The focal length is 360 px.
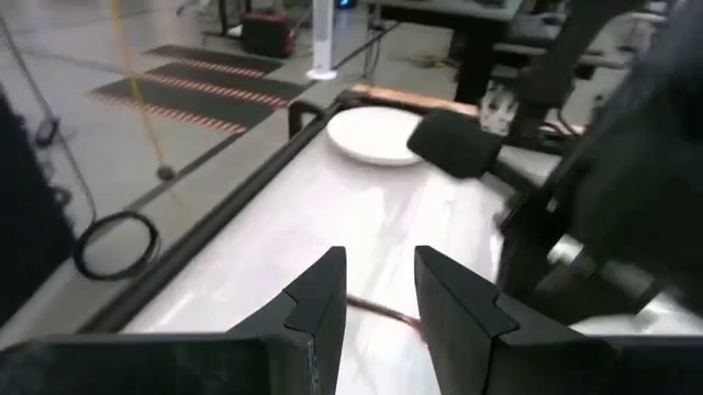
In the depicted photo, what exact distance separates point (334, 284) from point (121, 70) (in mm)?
4142

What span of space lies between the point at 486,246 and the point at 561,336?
413mm

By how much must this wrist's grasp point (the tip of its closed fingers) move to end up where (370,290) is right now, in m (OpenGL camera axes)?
(0.007, -0.077, -0.272)

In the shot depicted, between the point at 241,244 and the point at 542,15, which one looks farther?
the point at 542,15

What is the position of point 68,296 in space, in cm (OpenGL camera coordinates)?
(-110.8, -37.2, -136.4)

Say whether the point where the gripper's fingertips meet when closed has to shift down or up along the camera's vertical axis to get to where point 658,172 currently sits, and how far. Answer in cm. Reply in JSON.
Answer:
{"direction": "up", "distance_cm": 2.9}

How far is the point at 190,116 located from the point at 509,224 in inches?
113.19

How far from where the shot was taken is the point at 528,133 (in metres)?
0.660

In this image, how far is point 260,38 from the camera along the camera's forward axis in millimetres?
3767

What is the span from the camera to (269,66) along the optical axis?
11.978 ft

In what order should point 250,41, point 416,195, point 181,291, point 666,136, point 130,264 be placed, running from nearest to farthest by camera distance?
point 666,136, point 181,291, point 416,195, point 130,264, point 250,41

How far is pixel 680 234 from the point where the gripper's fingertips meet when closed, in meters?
0.094

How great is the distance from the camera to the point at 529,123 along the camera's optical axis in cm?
65.2

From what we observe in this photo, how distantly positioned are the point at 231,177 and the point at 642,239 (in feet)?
6.890

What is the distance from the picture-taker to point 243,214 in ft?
1.536

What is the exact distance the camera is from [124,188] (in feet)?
6.318

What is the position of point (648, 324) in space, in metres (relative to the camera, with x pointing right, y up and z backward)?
(0.275, -0.115, -0.329)

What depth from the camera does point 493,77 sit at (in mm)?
1161

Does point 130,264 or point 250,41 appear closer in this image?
point 130,264

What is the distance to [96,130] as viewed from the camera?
7.960 feet

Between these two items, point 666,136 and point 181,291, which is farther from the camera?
point 181,291

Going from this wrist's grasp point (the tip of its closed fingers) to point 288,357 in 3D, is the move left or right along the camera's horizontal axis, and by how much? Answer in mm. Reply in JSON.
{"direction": "left", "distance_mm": 17}

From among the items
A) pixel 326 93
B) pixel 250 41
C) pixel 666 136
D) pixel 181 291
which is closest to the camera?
pixel 666 136

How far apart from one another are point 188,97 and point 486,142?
10.560 ft

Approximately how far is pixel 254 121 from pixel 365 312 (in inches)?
98.80

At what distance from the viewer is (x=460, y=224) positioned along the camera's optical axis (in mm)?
478

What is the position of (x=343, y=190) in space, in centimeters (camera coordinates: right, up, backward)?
(-1.7, 1.6, -52.6)
